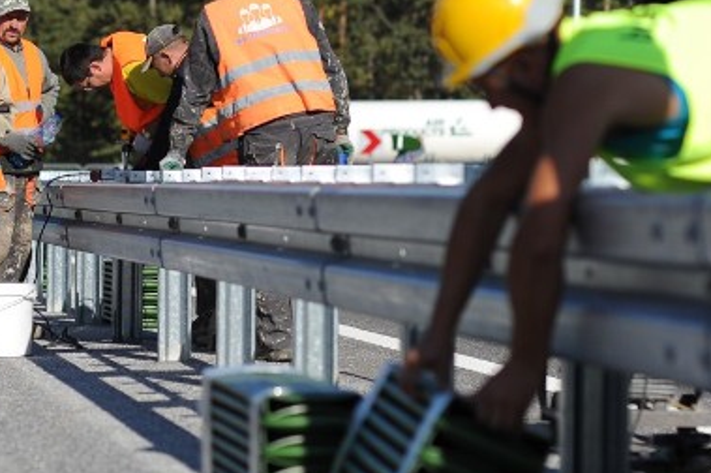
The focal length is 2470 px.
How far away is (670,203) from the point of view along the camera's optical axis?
17.4ft

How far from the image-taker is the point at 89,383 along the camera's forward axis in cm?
1078

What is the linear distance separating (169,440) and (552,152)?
3.43 meters

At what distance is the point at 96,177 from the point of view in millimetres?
14631

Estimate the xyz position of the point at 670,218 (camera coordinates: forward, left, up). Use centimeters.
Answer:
(529, -67, 4)

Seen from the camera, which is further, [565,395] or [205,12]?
[205,12]

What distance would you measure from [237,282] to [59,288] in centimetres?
694

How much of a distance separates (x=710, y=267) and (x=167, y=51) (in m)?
8.88

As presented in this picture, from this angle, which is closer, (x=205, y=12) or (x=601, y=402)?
(x=601, y=402)

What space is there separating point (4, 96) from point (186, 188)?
2.96 m

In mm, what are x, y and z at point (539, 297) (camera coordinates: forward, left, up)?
(5496, -407, -135)

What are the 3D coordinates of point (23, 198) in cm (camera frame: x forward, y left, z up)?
(1411, 191, 22)

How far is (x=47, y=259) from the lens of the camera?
1701 cm

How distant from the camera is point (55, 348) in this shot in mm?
12926

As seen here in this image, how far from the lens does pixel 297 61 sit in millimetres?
12639

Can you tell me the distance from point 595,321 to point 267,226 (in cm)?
362

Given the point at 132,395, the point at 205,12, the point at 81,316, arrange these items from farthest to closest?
the point at 81,316, the point at 205,12, the point at 132,395

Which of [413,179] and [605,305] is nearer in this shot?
[605,305]

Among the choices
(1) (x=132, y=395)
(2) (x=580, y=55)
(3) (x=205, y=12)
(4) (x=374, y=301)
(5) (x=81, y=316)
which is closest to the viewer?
(2) (x=580, y=55)

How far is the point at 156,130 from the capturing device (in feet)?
47.2

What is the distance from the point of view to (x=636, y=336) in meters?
5.44

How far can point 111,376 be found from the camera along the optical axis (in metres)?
11.1

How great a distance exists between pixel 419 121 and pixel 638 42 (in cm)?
5912
